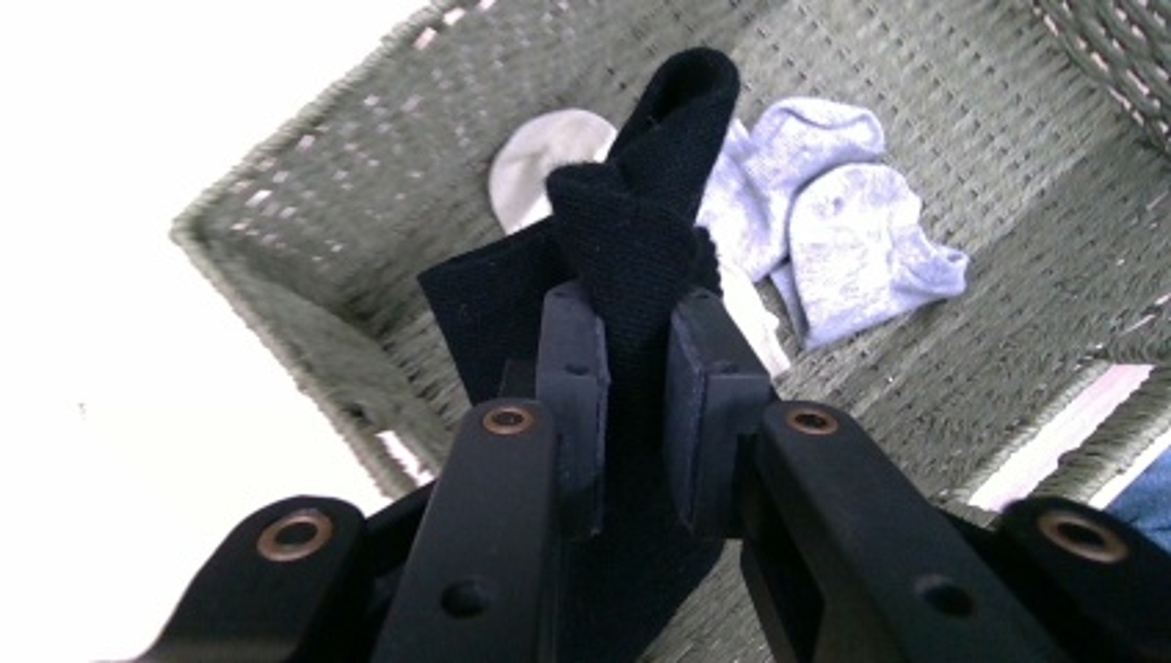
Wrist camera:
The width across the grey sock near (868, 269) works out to 69 mm.
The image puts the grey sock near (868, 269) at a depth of 279 mm.
